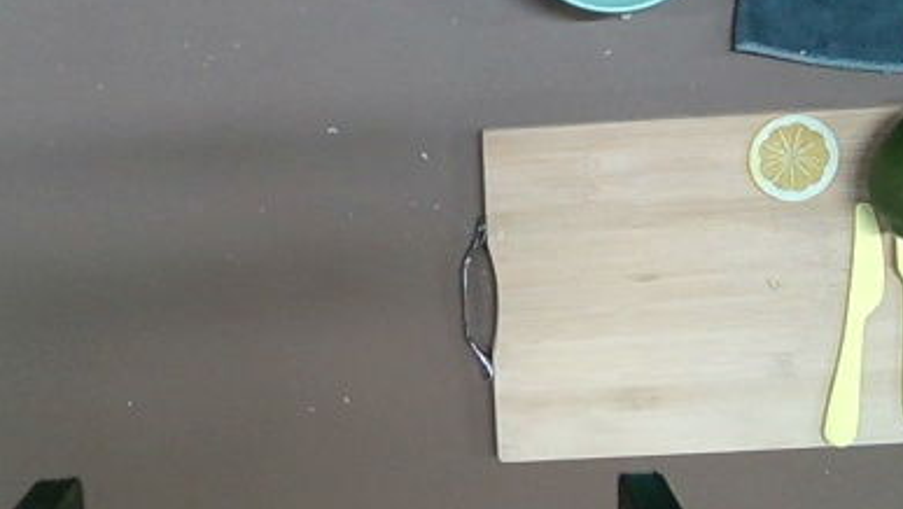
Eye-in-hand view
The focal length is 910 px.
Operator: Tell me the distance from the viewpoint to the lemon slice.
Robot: 59.5 centimetres
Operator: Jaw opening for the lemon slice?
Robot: 5.9 centimetres
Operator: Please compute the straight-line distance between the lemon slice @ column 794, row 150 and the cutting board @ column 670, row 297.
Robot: 12.7 centimetres
